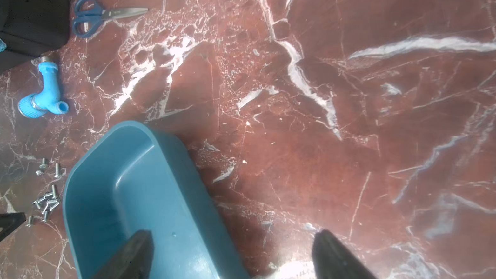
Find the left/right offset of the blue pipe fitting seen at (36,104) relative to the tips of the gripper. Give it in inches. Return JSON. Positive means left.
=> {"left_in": 13.5}
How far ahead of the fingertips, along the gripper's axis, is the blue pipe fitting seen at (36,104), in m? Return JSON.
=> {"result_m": 0.279}
